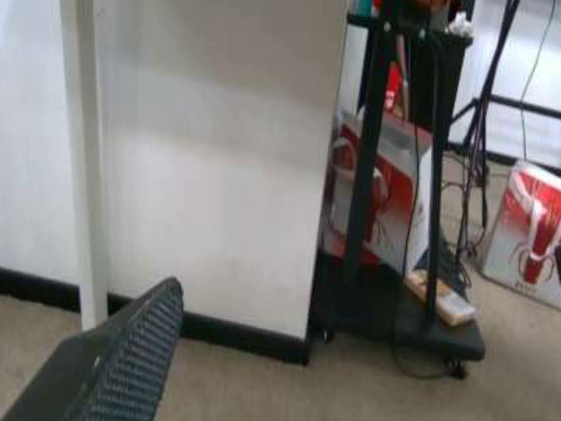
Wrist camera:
Question: Give a pixel on a black cart, and its distance along the optical axis in cm. Not visible? Then just say 'N/A'.
Answer: (401, 177), 100.6 cm

Question: Does pixel (223, 261) lie beyond 50 cm of the camera?
Answer: Yes

